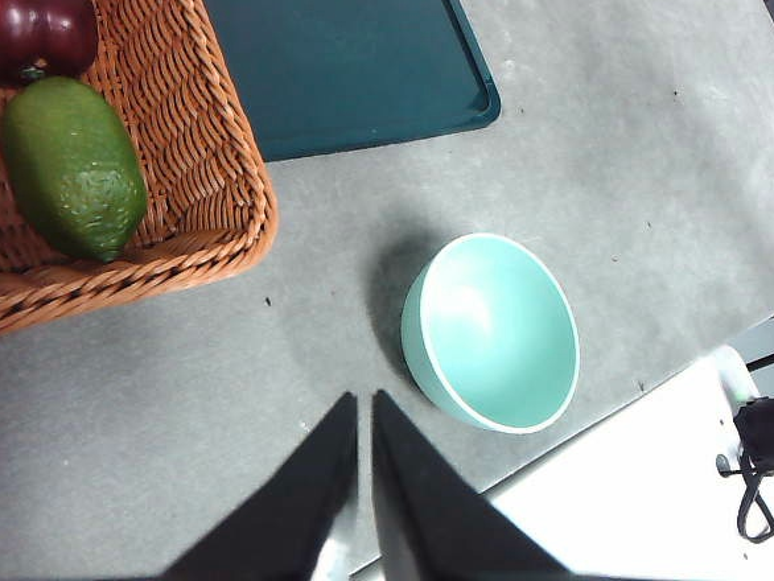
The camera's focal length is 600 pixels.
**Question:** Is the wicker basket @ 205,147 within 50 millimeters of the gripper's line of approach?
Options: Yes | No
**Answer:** No

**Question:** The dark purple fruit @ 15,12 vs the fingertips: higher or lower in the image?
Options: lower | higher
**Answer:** higher

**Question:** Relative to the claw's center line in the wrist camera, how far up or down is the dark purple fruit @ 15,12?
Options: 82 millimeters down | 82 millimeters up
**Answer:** 82 millimeters up

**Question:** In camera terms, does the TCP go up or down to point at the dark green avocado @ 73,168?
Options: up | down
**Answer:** up

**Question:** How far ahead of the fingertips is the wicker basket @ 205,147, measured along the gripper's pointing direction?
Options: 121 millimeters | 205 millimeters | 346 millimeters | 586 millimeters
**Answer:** 205 millimeters

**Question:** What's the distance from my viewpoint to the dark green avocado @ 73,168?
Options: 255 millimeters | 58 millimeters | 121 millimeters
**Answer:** 255 millimeters

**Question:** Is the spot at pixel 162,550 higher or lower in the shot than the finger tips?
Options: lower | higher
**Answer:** lower

